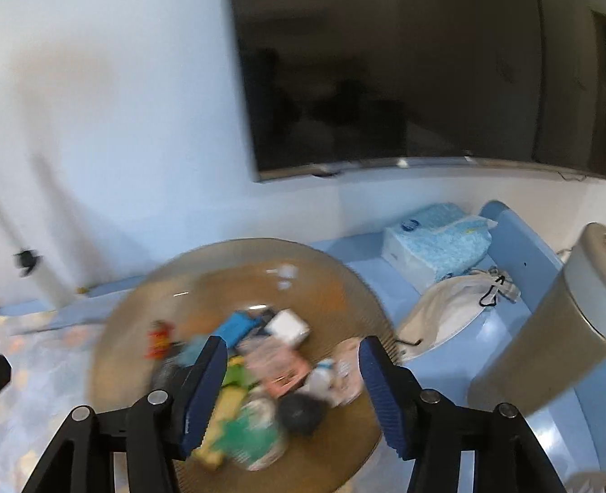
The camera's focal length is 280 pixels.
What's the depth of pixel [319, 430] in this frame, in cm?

19

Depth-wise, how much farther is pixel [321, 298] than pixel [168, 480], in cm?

24

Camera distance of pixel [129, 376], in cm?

21

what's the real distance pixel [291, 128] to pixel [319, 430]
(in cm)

24

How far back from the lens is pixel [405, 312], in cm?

30

